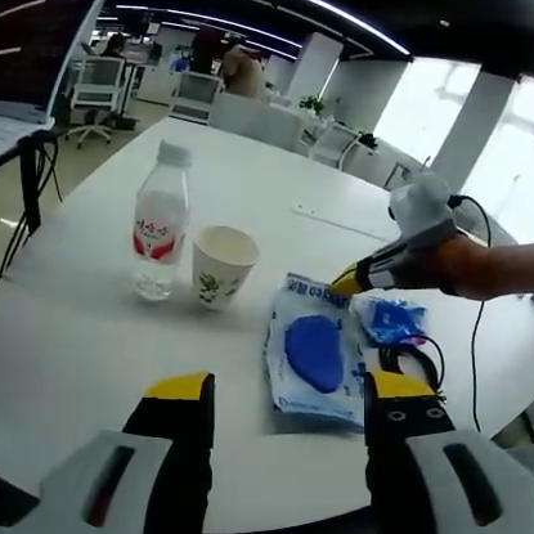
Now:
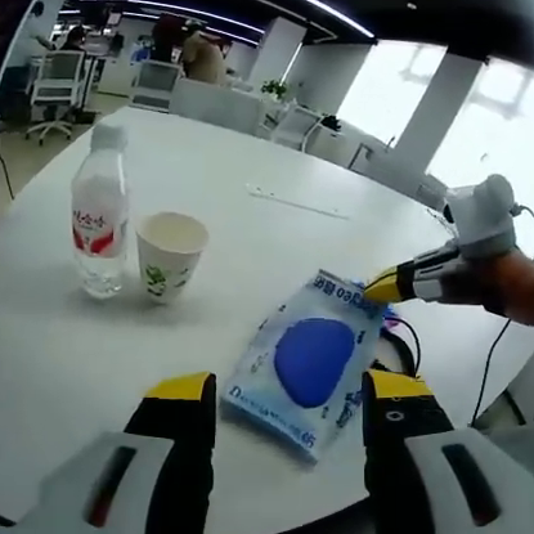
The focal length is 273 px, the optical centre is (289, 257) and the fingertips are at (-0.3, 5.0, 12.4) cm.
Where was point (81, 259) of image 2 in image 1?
[139, 263]
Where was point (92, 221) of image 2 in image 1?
[155, 230]
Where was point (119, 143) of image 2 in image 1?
[184, 162]
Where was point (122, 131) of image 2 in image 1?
[188, 152]
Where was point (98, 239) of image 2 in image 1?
[159, 247]
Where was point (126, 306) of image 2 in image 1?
[178, 310]
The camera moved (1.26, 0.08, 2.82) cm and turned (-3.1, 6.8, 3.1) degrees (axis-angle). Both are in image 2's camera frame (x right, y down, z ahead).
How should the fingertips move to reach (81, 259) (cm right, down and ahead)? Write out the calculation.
Match in image 1: (139, 263)
Lens distortion: too large to triangulate
Depth by eye: about 20.0 cm
Right of the camera: about -19.5 cm
Down from the camera: about 0.2 cm
Offset = (right, down, depth) - fingertips = (-19.5, 0.2, 20.0) - (-0.3, 5.0, 12.4) = (-19.2, -4.8, 7.6) cm
Between the fingers? no
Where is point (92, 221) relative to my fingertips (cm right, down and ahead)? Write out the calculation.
Match in image 1: (155, 230)
Lens distortion: too large to triangulate
Depth by eye: about 17.8 cm
Right of the camera: about -16.2 cm
Down from the camera: about -2.9 cm
Offset = (right, down, depth) - fingertips = (-16.2, -2.9, 17.8) - (-0.3, 5.0, 12.4) = (-15.9, -7.9, 5.4) cm
Between the fingers? no
